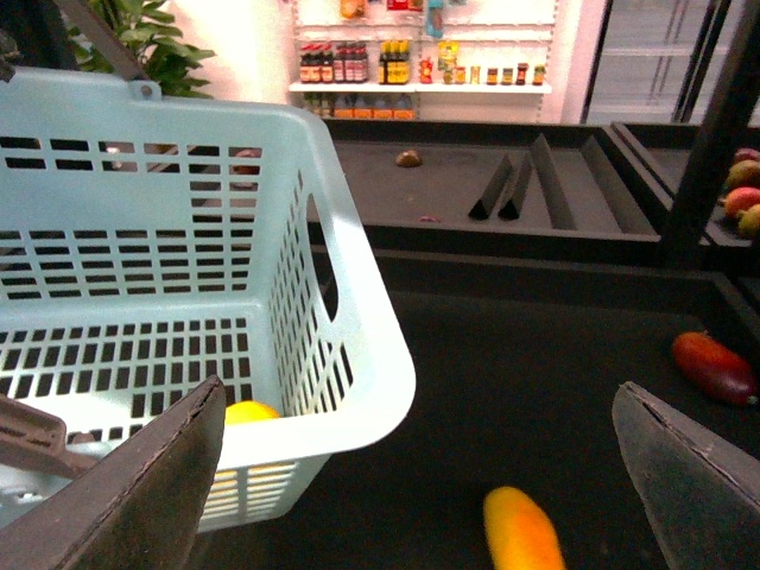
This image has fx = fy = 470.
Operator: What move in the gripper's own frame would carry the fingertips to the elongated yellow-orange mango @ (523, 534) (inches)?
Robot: 4.3 in to the right; 11.8 in down; 6.3 in forward
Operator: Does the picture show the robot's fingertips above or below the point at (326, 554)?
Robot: above
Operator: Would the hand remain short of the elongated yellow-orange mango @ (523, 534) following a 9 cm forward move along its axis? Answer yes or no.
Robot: yes
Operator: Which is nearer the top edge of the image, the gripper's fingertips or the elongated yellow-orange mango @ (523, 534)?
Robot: the gripper's fingertips
